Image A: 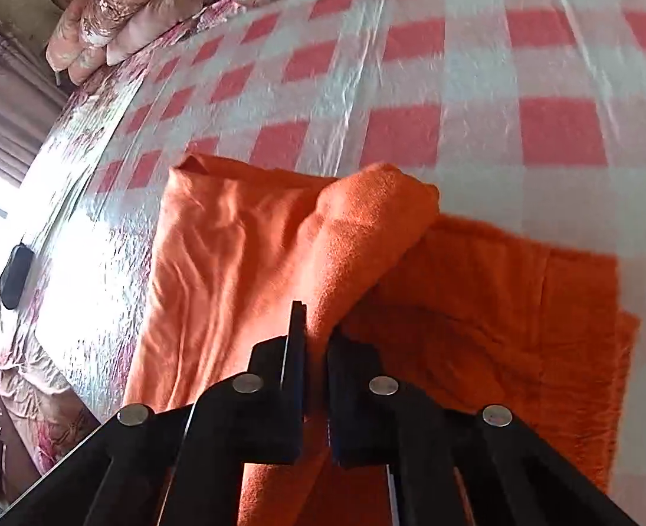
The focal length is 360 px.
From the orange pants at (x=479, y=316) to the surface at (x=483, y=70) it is 18.4 cm.
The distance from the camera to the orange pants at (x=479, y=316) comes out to 14.7 cm.
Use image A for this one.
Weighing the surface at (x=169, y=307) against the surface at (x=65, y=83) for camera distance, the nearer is the surface at (x=169, y=307).
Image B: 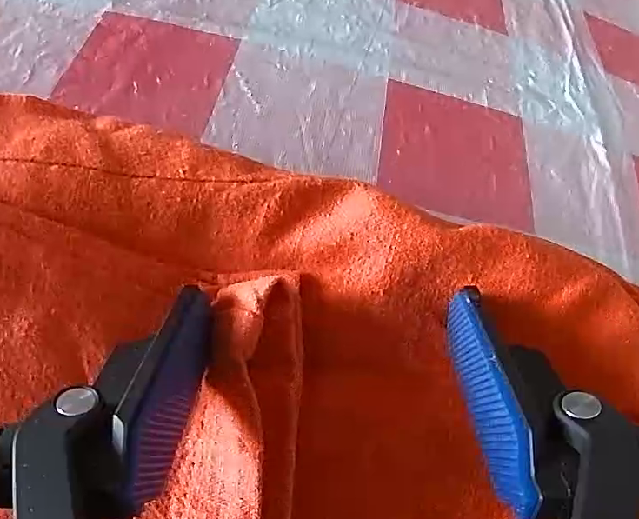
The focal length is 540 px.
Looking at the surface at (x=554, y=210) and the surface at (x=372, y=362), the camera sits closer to the surface at (x=372, y=362).
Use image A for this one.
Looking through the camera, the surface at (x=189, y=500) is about 4.9 cm away.
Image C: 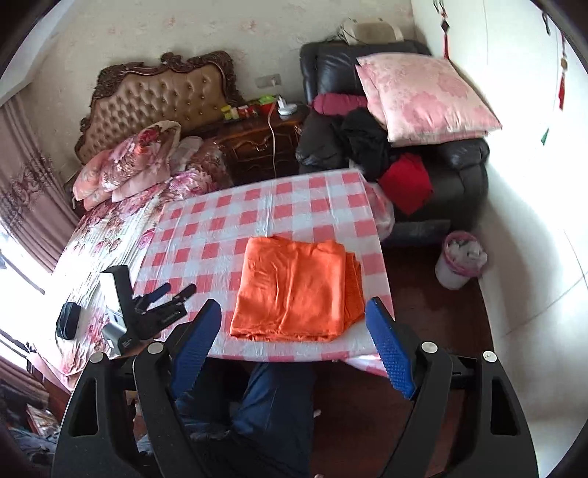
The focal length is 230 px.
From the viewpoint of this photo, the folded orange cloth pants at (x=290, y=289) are 48.4 cm away.
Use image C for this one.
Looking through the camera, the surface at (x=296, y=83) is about 129.8 cm away.
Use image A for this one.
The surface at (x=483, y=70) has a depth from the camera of 22.0 cm.
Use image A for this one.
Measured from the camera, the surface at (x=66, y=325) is 40.0 cm away.
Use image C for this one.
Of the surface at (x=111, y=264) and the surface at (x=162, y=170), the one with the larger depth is the surface at (x=162, y=170).
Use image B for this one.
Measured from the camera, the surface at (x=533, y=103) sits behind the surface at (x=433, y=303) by 8.3 cm.
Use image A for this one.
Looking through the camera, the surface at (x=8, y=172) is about 187.5 cm away.
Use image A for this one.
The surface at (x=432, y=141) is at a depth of 22.4 cm.
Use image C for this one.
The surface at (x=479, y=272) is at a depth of 78.1 cm.
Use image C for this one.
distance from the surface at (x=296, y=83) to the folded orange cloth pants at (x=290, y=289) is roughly 146.6 cm
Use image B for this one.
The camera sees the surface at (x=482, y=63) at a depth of 21.0 cm.
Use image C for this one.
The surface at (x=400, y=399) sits 71.4 cm from the camera.
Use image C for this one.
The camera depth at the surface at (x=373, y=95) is 84.3 cm.
